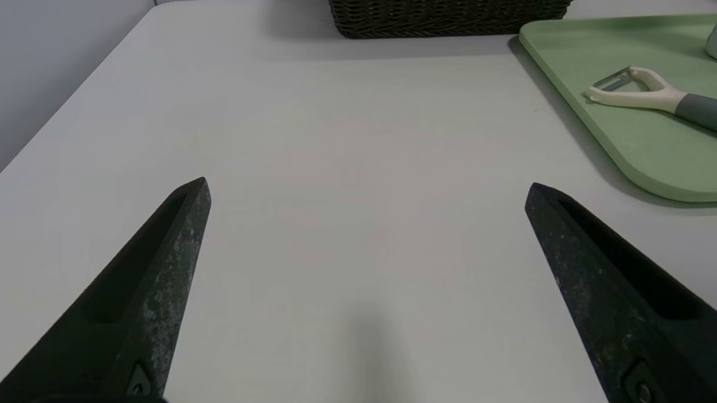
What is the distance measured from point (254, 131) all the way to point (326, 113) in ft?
0.198

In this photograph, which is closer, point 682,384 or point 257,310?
point 682,384

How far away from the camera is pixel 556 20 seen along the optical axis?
0.441m

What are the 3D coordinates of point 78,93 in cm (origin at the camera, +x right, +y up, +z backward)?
(-26.2, 10.2, -38.3)

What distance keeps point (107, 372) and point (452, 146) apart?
0.276 m

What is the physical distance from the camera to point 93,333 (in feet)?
0.224

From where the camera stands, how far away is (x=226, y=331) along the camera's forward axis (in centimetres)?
20.0

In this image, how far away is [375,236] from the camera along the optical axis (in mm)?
245

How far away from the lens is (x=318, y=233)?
247mm

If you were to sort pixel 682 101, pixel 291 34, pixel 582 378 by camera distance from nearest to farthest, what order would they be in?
pixel 582 378 → pixel 682 101 → pixel 291 34

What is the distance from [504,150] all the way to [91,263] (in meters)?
0.273

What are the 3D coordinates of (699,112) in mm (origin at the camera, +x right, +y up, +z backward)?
(241, 63, -314)

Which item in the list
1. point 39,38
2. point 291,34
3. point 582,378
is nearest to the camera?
point 582,378

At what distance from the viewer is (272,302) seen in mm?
212

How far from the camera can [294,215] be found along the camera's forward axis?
0.259 m

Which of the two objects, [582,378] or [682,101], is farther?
[682,101]

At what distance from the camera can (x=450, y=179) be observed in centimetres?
28.1

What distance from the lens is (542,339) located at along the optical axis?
0.646ft

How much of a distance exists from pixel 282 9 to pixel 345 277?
1.410 feet

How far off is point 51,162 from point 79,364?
310mm

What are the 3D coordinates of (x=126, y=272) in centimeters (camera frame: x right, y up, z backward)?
(-4.6, -1.4, -8.1)

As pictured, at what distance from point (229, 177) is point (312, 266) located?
10.0 cm

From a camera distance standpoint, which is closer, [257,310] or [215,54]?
[257,310]
